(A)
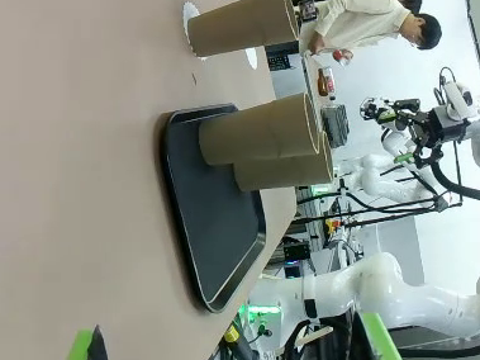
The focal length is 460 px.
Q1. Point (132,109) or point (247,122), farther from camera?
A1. point (247,122)

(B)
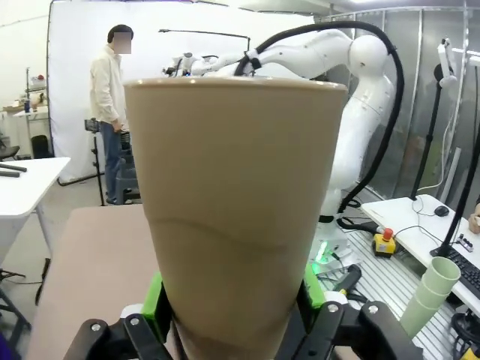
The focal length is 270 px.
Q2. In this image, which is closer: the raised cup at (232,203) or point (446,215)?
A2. the raised cup at (232,203)

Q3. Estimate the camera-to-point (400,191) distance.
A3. 278.0 cm

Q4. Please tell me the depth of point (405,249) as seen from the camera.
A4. 91.5 cm

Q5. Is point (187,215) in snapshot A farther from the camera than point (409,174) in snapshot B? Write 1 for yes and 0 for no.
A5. 0

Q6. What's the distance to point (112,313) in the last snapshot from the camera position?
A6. 45.0 cm

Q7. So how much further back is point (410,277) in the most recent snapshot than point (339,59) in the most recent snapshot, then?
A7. 13.0 cm

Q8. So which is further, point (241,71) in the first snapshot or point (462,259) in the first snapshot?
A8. point (462,259) in the first snapshot

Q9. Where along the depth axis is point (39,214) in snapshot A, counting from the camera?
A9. 31.6 cm

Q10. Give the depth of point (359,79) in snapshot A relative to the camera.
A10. 345.7 cm

